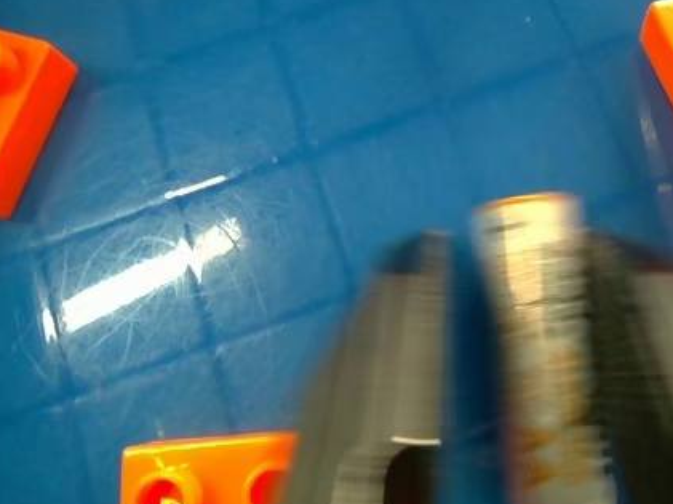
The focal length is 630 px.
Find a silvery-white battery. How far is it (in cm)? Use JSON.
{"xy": [528, 236], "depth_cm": 9.6}
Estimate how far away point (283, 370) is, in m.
0.105
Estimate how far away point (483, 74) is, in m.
0.121
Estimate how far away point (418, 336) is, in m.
0.072
